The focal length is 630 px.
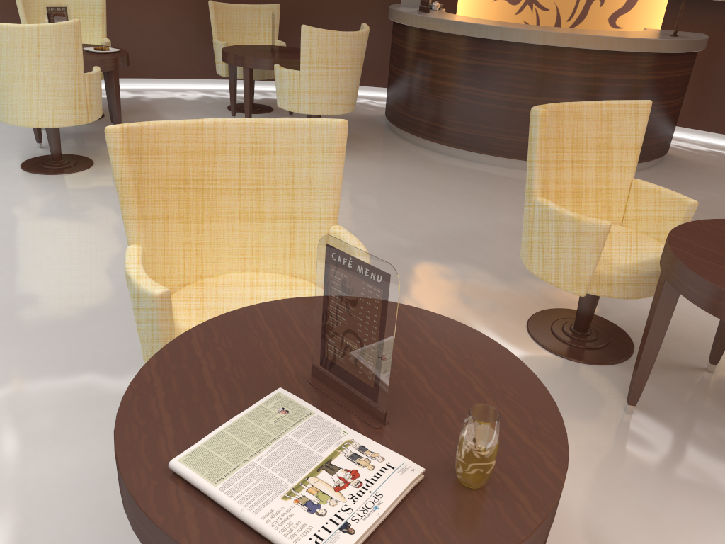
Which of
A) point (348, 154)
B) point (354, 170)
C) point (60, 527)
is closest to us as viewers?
point (60, 527)

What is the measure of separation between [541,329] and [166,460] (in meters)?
2.16

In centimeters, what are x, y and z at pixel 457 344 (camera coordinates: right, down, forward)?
(22, 17, 148)

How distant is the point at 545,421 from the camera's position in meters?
1.25

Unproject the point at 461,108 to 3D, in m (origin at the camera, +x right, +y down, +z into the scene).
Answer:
(0.83, -1.37, 5.24)

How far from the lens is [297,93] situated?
492 centimetres

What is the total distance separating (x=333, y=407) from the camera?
1.24m

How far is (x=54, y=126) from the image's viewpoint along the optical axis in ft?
13.5

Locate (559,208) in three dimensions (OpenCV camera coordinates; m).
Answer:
(0.76, -0.24, 2.42)

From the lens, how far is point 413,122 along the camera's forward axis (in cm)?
568

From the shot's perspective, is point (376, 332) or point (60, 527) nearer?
point (376, 332)

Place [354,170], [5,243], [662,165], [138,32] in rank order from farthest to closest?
1. [138,32]
2. [662,165]
3. [354,170]
4. [5,243]

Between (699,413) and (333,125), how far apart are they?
1.78 metres

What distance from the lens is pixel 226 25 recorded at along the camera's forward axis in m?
6.39

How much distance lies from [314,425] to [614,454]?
57.3 inches

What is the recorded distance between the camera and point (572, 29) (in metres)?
5.04

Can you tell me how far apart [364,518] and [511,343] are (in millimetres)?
1934

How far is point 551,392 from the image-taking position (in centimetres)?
248

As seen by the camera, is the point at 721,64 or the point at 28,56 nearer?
the point at 28,56

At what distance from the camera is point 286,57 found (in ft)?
17.8

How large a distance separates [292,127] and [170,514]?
1.37 meters

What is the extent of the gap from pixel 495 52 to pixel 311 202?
3428 millimetres
